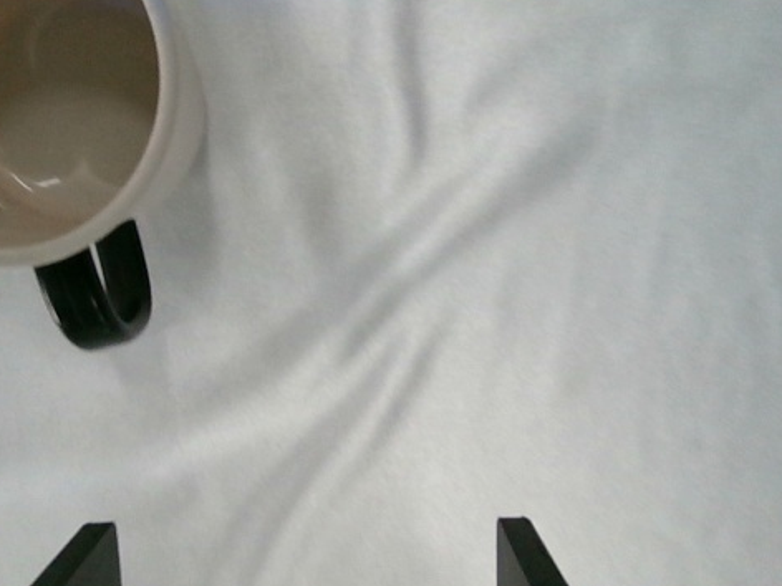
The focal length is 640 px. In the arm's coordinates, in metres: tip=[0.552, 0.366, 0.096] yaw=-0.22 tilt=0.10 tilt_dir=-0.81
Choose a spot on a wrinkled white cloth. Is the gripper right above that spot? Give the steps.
Wrinkled white cloth: at (516, 244)
Where the gripper would land: (302, 403)
Offset right in the image ≈ 0.086 m
Offset up in the image ≈ 0.062 m
Image right, in the arm's axes = (cos(yaw), sin(yaw)) = (cos(-0.22), sin(-0.22)) = (0.976, -0.218)
Image up, in the arm's axes = (-sin(yaw), cos(yaw)) = (0.218, 0.976)
Move = offset right × image right + offset up × image up = 0.086 × (0.976, -0.218) + 0.062 × (0.218, 0.976) = (0.097, 0.042) m
Goal = tip + move = (0.552, 0.366) + (0.097, 0.042) = (0.649, 0.408) m
Length of the move = √(0.097² + 0.042²) = 0.106 m
Lined up (within 0.02 m)? 0.106 ≥ 0.02, so no
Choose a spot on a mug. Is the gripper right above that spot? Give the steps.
Mug: at (10, 101)
Where the gripper would land: (302, 403)
Offset right in the image ≈ -0.100 m
Offset up in the image ≈ 0.118 m
Image right, in the arm's axes = (cos(yaw), sin(yaw)) = (cos(-0.22), sin(-0.22)) = (0.976, -0.218)
Image up, in the arm's axes = (-sin(yaw), cos(yaw)) = (0.218, 0.976)
Move = offset right × image right + offset up × image up = -0.100 × (0.976, -0.218) + 0.118 × (0.218, 0.976) = (-0.072, 0.137) m
Goal = tip + move = (0.552, 0.366) + (-0.072, 0.137) = (0.480, 0.503) m
Length of the move = √((-0.072)² + 0.137²) = 0.155 m
Lined up (within 0.02 m)? 0.155 ≥ 0.02, so no
